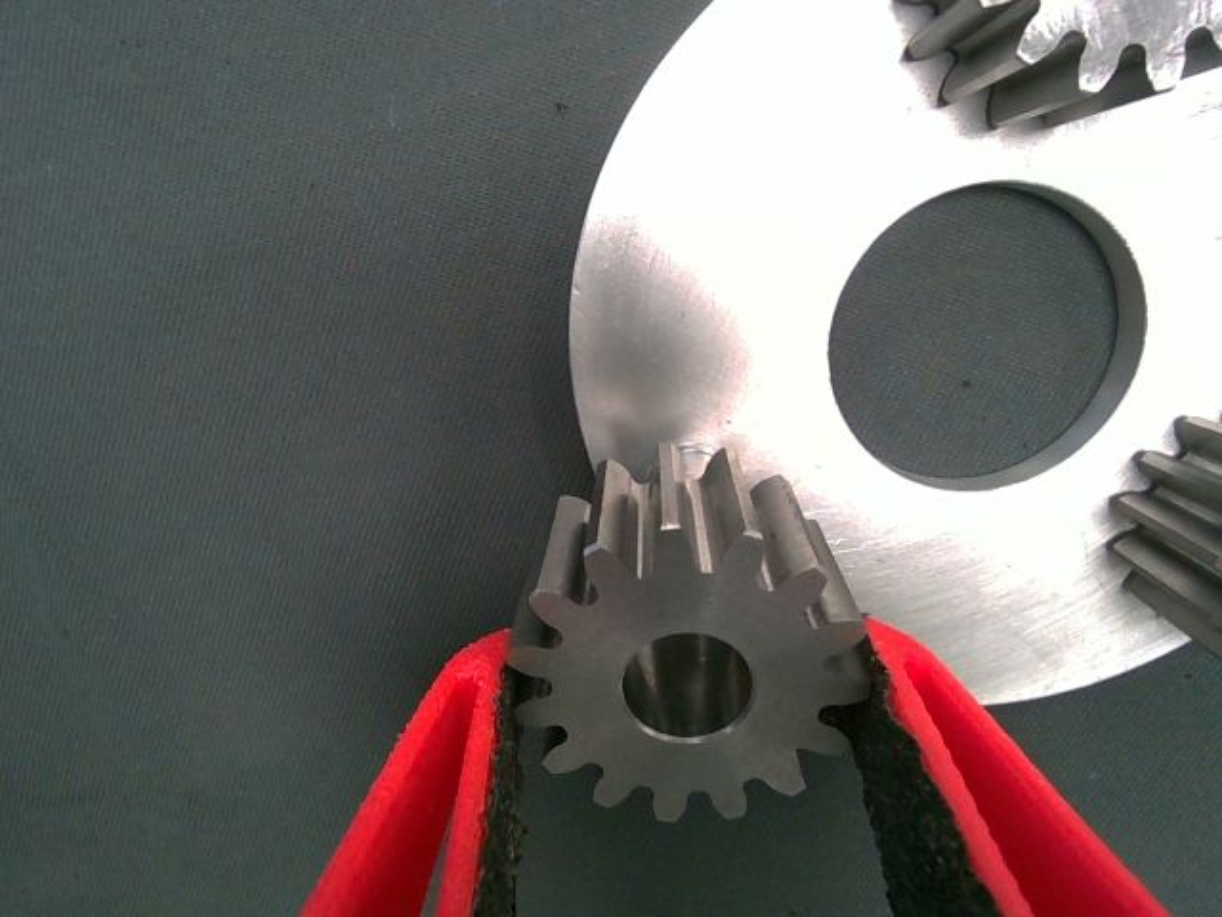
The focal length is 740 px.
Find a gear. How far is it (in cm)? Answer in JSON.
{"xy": [676, 669], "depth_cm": 9.2}
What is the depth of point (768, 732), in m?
0.09
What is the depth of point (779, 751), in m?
0.09
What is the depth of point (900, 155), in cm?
11.5
